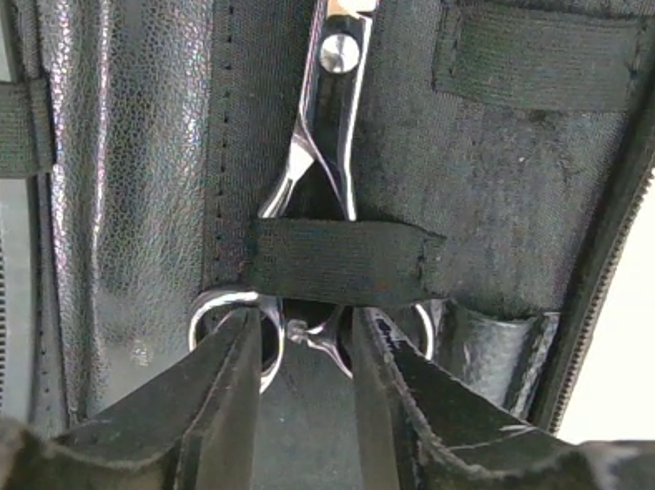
Question: Say the depth of the point at (238, 314).
[A] 13.2 cm
[B] 28.2 cm
[C] 19.3 cm
[D] 9.1 cm
Answer: A

Question: dist the point at (85, 180) to the point at (321, 201)?
[A] 5.1 cm
[B] 1.1 cm
[C] 2.4 cm
[D] 0.5 cm
Answer: A

Question: How much is the distance from the point at (506, 29) to the point at (411, 133)?
[A] 2.7 cm
[B] 6.0 cm
[C] 1.3 cm
Answer: A

Question: From this vantage point, how far off is the point at (506, 29)?
[A] 12.6 cm
[B] 60.9 cm
[C] 5.8 cm
[D] 27.8 cm
Answer: A

Question: I'd like the distance from the camera to the point at (270, 258).
[A] 14.3 cm
[B] 22.8 cm
Answer: A

